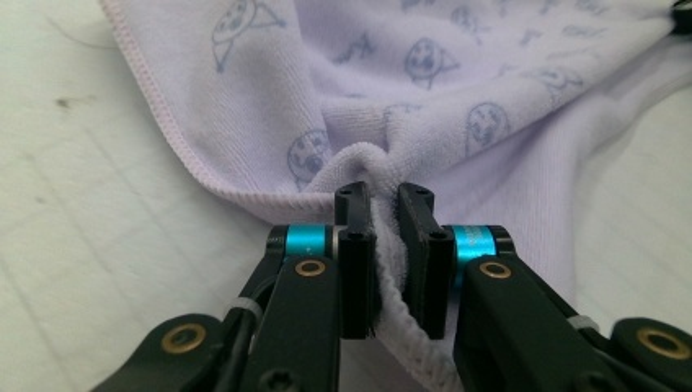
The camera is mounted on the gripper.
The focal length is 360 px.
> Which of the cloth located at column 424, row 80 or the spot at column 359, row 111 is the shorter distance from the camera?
the spot at column 359, row 111
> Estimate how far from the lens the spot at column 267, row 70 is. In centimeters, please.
12.3 centimeters
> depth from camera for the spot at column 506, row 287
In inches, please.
2.6 inches
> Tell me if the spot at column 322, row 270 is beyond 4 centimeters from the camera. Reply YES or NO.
YES
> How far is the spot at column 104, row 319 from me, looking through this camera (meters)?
0.102 meters
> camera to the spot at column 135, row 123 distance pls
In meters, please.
0.137 meters
